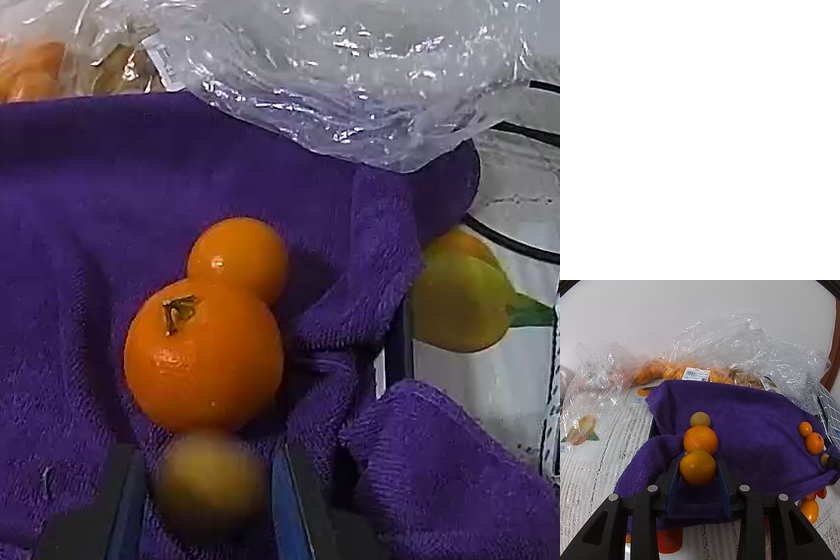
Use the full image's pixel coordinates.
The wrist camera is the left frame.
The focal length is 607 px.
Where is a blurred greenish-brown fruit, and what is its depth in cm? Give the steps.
Position in the image: (211, 485)
Endpoints: (209, 434), (209, 531)
Apparent size = 531 - 434 = 97 px
Physical size ≈ 2.3 cm
Distance from the camera = focal length × physical size / apparent size = 607 × 2.3 / 97 = 14.4 cm
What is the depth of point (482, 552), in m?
0.096
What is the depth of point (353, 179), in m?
0.203
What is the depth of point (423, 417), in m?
0.122
